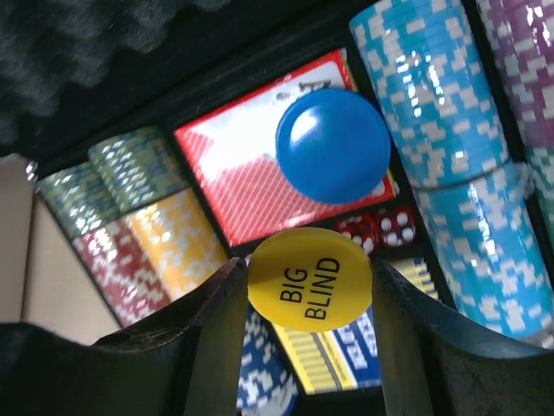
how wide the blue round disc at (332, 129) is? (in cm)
I'd say 4.8 cm.
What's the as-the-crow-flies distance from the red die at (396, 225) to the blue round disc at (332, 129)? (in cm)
My estimate is 5.2 cm.
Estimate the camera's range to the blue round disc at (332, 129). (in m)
The camera is 0.161 m from the blue round disc at (332, 129).
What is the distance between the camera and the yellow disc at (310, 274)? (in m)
0.146 m from the camera.
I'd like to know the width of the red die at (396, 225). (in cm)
1.6 cm or so.
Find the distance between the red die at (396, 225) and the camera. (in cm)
Close to 17.7 cm.
